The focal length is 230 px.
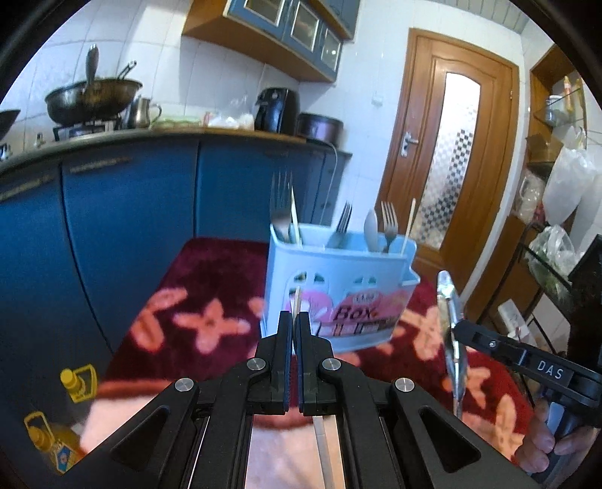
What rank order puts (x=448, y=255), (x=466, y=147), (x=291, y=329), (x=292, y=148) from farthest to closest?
(x=448, y=255), (x=466, y=147), (x=292, y=148), (x=291, y=329)

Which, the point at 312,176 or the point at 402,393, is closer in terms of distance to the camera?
the point at 402,393

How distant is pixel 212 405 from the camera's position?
6.3cm

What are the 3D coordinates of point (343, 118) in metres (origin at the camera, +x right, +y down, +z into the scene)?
(0.345, -1.014, 1.455)

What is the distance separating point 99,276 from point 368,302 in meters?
0.586

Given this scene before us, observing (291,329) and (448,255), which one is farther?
(448,255)

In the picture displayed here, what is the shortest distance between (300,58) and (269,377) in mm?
1478

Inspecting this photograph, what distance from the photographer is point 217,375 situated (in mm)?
213

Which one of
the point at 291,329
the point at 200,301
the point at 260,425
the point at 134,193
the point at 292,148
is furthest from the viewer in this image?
the point at 292,148

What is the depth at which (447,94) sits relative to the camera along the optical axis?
1.018 m

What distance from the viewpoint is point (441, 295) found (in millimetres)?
173

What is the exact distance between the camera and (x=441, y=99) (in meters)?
1.057

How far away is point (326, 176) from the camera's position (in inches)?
54.06

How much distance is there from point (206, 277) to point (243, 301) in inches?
3.46

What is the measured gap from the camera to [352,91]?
1336 millimetres

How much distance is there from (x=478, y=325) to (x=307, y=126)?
148.9cm

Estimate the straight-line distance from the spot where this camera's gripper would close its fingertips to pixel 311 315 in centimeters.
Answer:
11.9

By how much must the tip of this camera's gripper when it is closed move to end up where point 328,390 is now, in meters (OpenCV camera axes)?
(0.011, 0.011, -0.061)

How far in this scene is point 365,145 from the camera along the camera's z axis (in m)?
1.461

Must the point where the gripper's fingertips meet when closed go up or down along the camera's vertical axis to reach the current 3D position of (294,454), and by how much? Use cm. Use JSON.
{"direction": "down", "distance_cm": 13.7}

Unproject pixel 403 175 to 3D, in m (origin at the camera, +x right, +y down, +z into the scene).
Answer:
(0.734, -0.560, 1.403)

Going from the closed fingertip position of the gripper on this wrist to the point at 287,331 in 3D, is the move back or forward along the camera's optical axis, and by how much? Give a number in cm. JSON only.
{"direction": "back", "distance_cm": 2.9}

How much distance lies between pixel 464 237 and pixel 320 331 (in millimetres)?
1565

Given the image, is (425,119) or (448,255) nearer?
(425,119)

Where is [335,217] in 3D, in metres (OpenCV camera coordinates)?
(0.304, -0.309, 1.761)

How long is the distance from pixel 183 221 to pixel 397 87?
158.7 cm

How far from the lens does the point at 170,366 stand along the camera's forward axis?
8.04 inches
